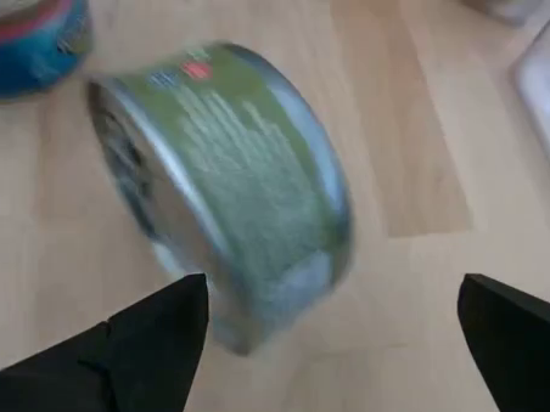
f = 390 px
Q1. What move in the plane perpendicular to the gripper's axis makes the tool tip face the tuna can seen at <224, 164> head-on? No need to be exact.
A1. Left by 2 cm / up by 4 cm

